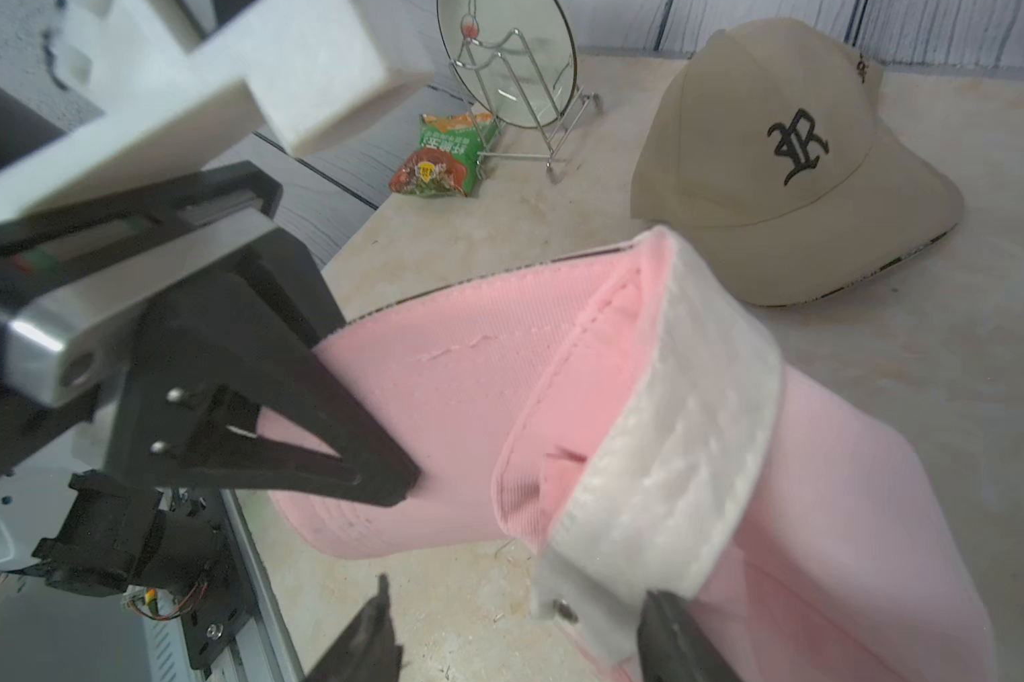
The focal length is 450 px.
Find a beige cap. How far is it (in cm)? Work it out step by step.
Location: (775, 171)
Opposite edges: (675, 77), (906, 257)
Size in the image = √((906 - 675)² + (257 - 77)²) = 293 px
Real size ≈ 20.5 cm
Depth = focal length · real size / size in the image = 450 · 20.5 / 293 = 31.5 cm
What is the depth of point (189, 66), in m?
0.080
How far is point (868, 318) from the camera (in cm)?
31.0
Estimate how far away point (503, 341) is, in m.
0.113
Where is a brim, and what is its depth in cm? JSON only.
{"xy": [784, 261], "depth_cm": 34.5}
